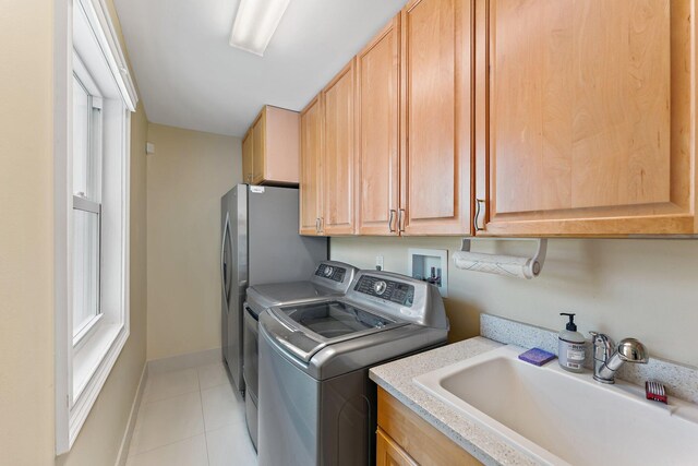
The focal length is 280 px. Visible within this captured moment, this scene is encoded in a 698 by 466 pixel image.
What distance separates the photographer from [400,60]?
1.28m

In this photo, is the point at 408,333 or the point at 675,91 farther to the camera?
the point at 408,333

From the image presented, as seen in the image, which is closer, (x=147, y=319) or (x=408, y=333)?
(x=408, y=333)

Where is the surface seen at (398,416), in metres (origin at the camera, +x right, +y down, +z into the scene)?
(0.15, 0.57, 0.87)

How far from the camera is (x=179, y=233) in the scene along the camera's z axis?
2.85 meters

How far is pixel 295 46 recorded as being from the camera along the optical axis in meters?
1.55

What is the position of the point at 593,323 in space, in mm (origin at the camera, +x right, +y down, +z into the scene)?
(842, 311, 965)

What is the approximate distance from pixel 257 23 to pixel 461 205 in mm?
1314

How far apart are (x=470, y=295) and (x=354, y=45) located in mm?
1463

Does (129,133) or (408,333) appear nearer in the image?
(408,333)

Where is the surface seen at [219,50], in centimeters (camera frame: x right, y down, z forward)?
(-74, -104, 160)

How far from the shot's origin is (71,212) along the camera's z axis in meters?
0.83

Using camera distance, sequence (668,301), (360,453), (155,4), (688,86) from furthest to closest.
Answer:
(155,4) → (360,453) → (668,301) → (688,86)

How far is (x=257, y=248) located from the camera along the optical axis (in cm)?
223

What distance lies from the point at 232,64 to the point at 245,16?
1.51 feet

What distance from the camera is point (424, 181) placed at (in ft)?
3.76

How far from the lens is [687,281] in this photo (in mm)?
776

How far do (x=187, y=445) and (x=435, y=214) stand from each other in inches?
83.7

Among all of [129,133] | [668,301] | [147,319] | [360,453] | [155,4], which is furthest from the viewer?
[147,319]

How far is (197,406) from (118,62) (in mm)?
2348

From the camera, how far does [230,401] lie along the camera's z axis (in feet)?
7.48

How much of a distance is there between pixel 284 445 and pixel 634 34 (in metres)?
1.66

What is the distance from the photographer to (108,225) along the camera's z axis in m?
1.56
